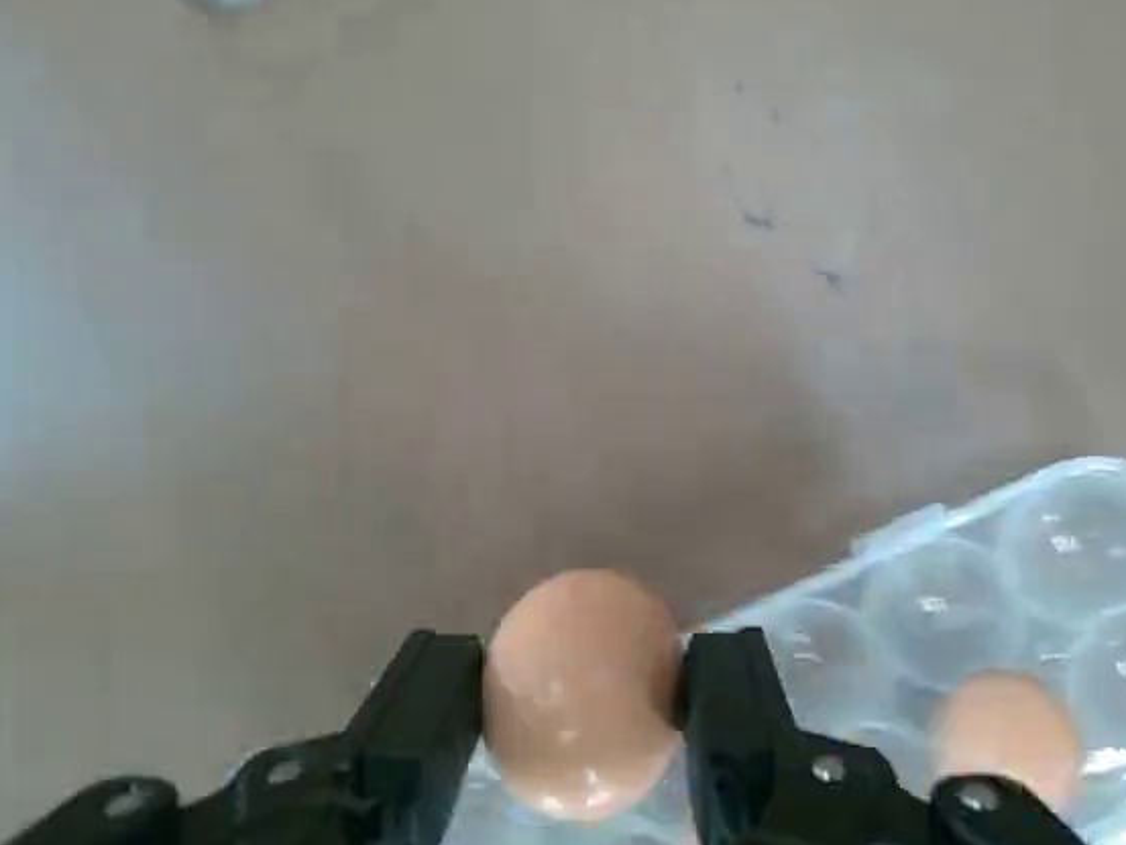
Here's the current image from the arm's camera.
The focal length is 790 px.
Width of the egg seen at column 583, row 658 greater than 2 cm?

yes

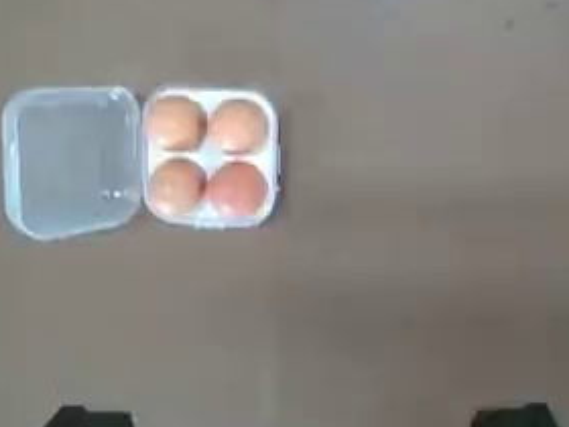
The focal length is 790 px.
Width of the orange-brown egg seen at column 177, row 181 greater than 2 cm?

yes

